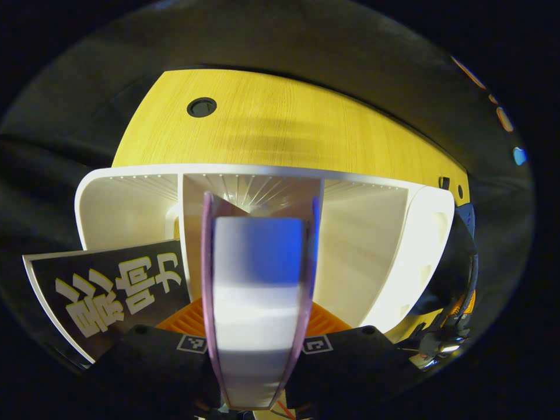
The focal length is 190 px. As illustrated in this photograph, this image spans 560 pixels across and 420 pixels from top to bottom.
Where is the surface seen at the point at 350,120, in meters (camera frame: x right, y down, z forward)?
(0.151, -0.208, 0.327)

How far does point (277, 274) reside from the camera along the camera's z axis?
0.064 m

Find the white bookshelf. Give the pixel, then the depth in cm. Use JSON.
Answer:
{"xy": [377, 245], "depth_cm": 15.3}

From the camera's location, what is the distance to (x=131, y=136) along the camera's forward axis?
0.229 meters

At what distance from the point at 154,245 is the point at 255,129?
252mm

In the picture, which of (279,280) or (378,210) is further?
(378,210)

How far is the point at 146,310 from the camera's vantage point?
94 mm

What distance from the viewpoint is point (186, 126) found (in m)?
0.257

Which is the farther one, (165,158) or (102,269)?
(165,158)

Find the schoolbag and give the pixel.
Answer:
(456, 262)

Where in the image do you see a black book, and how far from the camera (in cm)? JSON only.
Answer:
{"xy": [114, 291], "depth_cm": 7.0}

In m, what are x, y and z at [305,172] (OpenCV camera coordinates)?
(0.014, -0.022, 0.096)

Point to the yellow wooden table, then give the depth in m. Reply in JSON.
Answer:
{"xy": [278, 128], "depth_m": 0.293}

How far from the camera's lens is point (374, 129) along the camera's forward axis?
13.31 inches

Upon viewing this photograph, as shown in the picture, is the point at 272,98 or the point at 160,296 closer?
the point at 160,296

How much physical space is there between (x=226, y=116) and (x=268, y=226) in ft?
0.954

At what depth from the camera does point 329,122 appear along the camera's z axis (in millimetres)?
316

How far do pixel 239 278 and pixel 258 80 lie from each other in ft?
1.300

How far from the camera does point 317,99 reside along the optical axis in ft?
1.030

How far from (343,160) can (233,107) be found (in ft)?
0.729

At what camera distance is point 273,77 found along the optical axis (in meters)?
0.296
